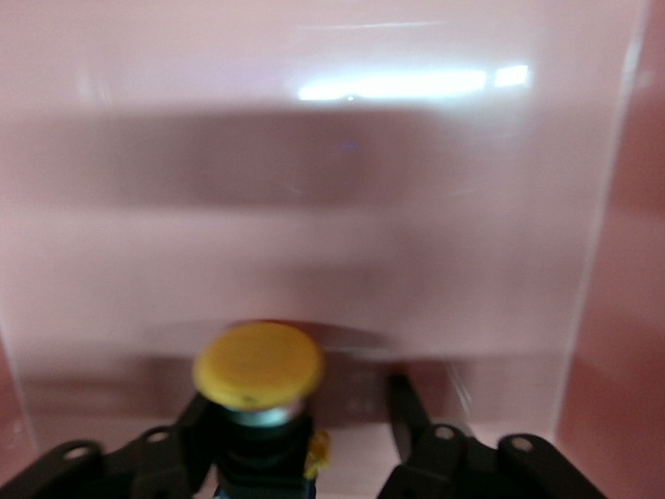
Query: Depth check: is the tray walls at pixel (x=312, y=156) in front of the spot at (x=130, y=339) from the camera's point of view?
Result: yes
Query: Let me know whether the button at pixel (x=258, y=364) is farther from the camera than 26 centimeters.
Result: no
Query: How far from the tray walls at pixel (x=312, y=156) is the button at pixel (x=258, y=364)? I need it in cm.
Result: 7.0 centimeters
Query: Pick the nearer of the spot at (x=510, y=130) and the spot at (x=388, y=342).
Result: the spot at (x=510, y=130)
Query: Checking: how far is the spot at (x=294, y=345) from my camera right now? I need it in cm.
Result: 14.1 centimeters
Query: Estimate how far from the lens the spot at (x=362, y=54) is. I need it in cm.
Result: 12.1 centimeters
Query: Give an estimate of the distance between the spot at (x=130, y=339) and the spot at (x=362, y=54). I need it in cm.
Result: 13.5 centimeters
Query: please estimate depth for the spot at (x=399, y=192)
I need it in cm.
Result: 13.3 centimeters
